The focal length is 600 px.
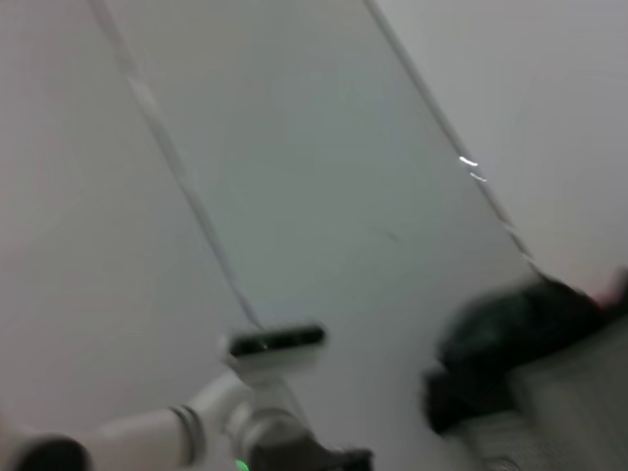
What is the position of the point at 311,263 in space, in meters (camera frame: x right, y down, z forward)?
(-0.004, 0.040, 0.859)

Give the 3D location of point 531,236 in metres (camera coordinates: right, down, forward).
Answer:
(0.317, 0.001, 0.879)

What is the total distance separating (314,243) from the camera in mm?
869

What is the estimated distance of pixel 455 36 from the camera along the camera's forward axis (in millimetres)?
873

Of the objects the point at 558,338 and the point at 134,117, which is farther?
the point at 134,117

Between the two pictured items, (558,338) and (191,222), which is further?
(191,222)

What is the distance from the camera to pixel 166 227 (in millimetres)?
865

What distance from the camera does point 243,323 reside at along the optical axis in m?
0.825

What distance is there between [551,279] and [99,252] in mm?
637

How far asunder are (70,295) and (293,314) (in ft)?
0.986

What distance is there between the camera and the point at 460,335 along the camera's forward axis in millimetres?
771

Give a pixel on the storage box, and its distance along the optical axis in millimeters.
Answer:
(572, 413), 495 millimeters

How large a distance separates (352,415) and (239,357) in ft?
1.001

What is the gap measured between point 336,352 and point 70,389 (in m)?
0.346

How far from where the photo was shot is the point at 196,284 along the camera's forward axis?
33.06 inches

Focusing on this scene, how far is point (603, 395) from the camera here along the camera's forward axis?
0.468 m

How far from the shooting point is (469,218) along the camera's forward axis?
0.888m

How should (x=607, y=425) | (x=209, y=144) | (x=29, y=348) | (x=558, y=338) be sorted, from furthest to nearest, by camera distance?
(x=209, y=144) → (x=29, y=348) → (x=558, y=338) → (x=607, y=425)
